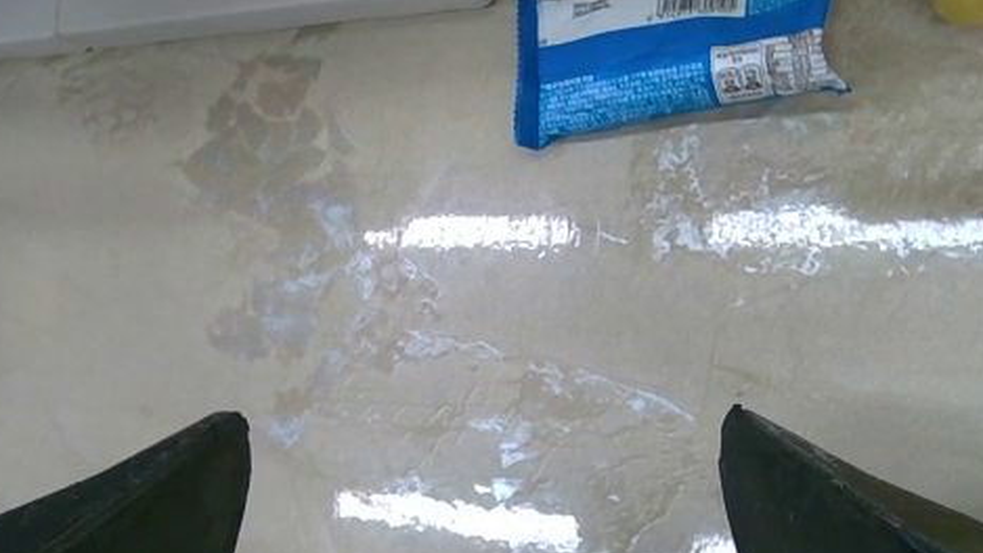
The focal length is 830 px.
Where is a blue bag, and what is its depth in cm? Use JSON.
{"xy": [719, 36], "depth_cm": 28.0}
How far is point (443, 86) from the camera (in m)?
0.35
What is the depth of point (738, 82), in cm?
27.9
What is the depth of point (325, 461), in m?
0.37
